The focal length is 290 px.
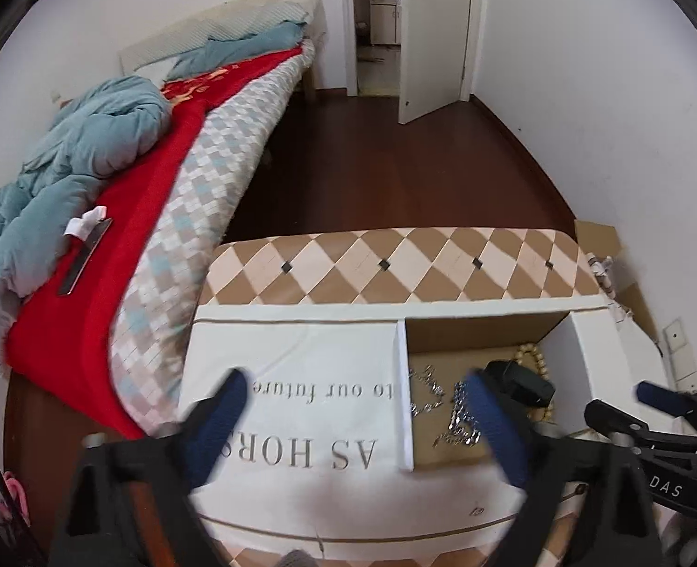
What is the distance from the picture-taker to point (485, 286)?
1.063 feet

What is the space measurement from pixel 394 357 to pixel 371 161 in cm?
118.2

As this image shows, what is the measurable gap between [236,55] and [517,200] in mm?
1684

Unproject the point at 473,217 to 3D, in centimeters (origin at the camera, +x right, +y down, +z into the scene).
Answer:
(49.1, -26.0, 103.2)

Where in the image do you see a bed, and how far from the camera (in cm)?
(120, 182), 46.0 cm

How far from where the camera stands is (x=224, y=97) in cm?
70.2

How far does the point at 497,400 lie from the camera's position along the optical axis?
0.084 meters

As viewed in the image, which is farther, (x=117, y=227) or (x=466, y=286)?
(x=117, y=227)

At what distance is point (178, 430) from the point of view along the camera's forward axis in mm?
67

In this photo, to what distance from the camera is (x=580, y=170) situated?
828mm

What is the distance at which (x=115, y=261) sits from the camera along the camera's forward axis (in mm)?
317

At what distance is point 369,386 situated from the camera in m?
0.268

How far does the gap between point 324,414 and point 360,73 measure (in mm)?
2940

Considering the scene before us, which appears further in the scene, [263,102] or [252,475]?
[263,102]

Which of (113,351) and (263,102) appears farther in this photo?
(263,102)

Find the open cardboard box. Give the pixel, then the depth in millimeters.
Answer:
[404,393], 196 millimeters

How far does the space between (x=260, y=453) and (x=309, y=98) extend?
2.168m

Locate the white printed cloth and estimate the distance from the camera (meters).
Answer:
(307, 421), 0.251 meters

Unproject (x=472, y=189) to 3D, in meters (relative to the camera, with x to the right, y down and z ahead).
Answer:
(0.545, -0.418, 1.133)

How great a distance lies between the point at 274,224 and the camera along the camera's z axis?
1.051 m
